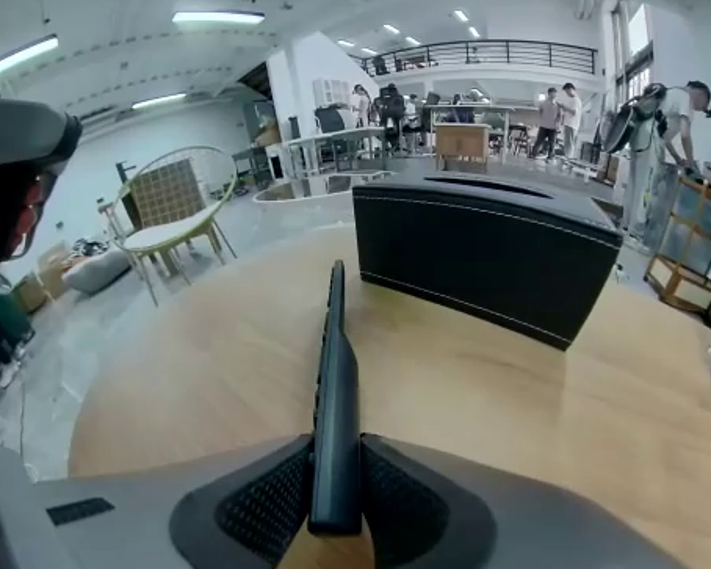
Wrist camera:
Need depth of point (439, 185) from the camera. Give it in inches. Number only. 6.8
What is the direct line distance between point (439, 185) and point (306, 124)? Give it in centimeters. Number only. 493.9
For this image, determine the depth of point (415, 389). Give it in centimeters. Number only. 13.9
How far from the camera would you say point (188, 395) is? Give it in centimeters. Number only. 14.3
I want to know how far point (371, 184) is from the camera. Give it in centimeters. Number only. 19.4
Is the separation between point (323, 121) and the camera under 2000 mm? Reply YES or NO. NO.
